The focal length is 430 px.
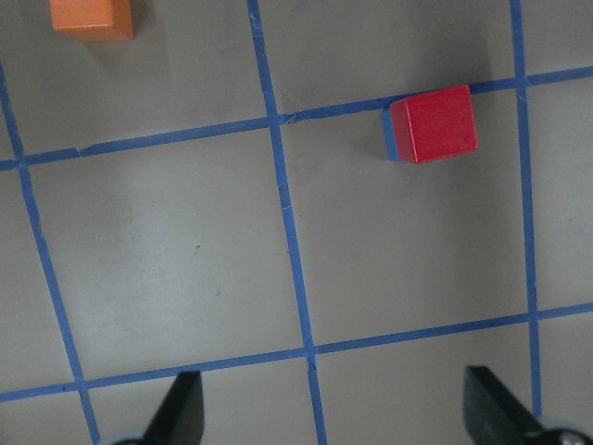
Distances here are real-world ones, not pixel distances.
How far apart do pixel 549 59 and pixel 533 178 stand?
112 millimetres

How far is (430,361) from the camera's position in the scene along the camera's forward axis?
462 millimetres

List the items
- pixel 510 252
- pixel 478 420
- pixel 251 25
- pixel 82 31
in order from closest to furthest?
1. pixel 478 420
2. pixel 82 31
3. pixel 251 25
4. pixel 510 252

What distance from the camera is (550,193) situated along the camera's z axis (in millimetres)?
429

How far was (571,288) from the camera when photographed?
1.474 feet

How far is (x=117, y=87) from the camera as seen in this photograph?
0.401 metres

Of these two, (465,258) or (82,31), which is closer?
(82,31)

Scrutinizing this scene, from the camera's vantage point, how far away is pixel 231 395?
1.525ft

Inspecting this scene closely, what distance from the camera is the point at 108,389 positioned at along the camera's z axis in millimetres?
460

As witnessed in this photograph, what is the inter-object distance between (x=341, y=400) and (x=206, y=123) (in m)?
0.323

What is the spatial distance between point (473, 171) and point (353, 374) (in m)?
0.245

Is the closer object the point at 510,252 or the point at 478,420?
the point at 478,420

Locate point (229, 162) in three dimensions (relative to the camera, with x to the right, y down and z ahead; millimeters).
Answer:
(-67, -58, 417)

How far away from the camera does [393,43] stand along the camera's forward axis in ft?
1.308

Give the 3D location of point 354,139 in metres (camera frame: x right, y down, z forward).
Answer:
(0.054, -0.080, 0.415)

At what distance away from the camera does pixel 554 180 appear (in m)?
0.427

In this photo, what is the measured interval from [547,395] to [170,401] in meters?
0.488

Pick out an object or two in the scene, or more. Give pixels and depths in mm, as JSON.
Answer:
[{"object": "red block", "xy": [434, 123], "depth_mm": 324}]
